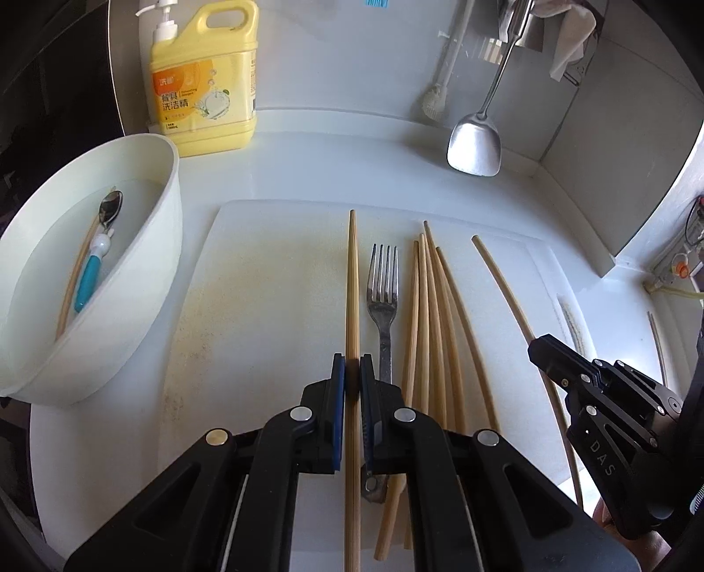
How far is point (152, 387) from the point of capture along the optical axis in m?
0.14

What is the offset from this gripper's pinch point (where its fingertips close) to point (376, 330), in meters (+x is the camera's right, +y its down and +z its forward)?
(0.017, -0.011, 0.050)

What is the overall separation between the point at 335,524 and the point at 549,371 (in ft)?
0.51

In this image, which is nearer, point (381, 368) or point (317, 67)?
point (381, 368)

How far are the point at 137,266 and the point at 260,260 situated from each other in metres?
0.10

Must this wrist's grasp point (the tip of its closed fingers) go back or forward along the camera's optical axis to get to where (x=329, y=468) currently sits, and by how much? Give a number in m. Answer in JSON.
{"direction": "back", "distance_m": 0.065}

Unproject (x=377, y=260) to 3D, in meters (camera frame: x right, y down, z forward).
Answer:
(0.020, -0.027, 0.209)

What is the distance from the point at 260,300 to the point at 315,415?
0.12m

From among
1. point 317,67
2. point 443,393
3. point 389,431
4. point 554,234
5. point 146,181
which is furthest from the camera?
point 554,234

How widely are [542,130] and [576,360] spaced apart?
1.635 feet

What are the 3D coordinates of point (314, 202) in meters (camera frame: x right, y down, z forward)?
(-0.036, -0.089, 0.247)

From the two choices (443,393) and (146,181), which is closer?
(443,393)

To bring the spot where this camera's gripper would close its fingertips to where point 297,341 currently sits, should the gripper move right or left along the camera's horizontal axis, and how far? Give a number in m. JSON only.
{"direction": "left", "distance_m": 0.034}

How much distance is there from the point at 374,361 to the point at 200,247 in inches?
6.85

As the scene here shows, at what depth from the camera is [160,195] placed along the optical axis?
21.1 cm

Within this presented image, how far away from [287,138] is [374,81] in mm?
158

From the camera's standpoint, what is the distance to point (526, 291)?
0.751 feet

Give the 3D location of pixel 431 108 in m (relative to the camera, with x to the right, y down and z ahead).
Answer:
(0.123, -0.287, 0.332)

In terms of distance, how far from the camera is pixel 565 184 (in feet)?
1.20

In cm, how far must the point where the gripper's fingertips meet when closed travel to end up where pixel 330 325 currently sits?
5.1

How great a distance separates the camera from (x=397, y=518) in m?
0.11

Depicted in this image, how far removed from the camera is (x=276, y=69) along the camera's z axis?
274 millimetres

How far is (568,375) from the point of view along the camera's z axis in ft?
0.37

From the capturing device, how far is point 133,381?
13.7 centimetres

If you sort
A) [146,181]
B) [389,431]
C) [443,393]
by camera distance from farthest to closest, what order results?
[146,181] → [443,393] → [389,431]

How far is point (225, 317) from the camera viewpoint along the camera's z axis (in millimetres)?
169

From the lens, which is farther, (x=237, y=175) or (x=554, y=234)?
(x=554, y=234)
